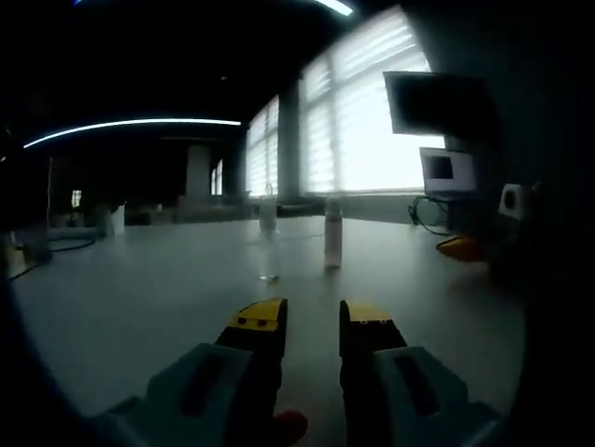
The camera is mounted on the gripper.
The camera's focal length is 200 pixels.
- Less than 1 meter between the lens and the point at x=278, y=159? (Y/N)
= N
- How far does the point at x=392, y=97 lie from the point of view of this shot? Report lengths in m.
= 0.772
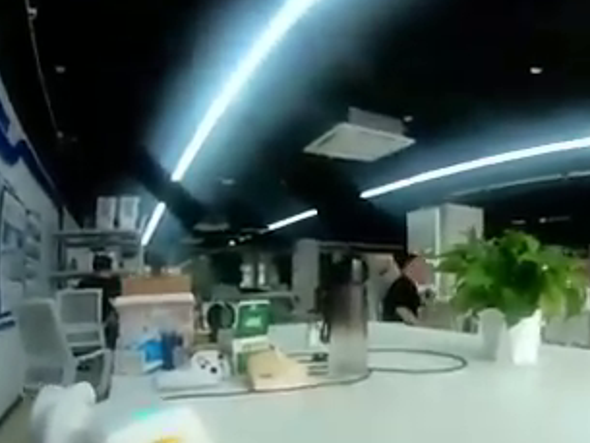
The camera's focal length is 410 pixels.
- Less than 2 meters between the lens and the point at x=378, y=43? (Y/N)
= N
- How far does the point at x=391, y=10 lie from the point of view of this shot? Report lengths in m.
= 2.528
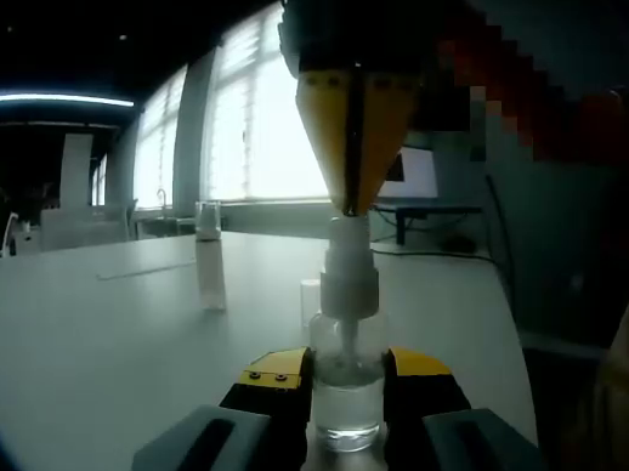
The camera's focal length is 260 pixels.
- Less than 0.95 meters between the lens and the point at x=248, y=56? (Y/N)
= N
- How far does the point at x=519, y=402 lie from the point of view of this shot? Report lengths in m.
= 0.092
